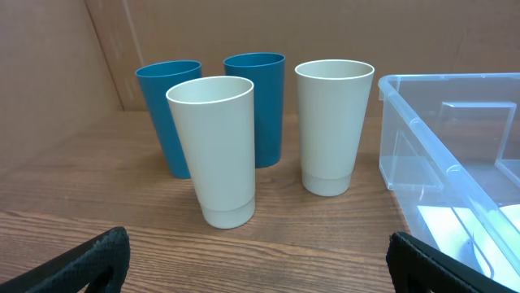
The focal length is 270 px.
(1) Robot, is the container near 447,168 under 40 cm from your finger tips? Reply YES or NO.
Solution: YES
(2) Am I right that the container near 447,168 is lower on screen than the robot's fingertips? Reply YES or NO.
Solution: NO
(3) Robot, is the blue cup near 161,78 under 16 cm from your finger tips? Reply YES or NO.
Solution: NO
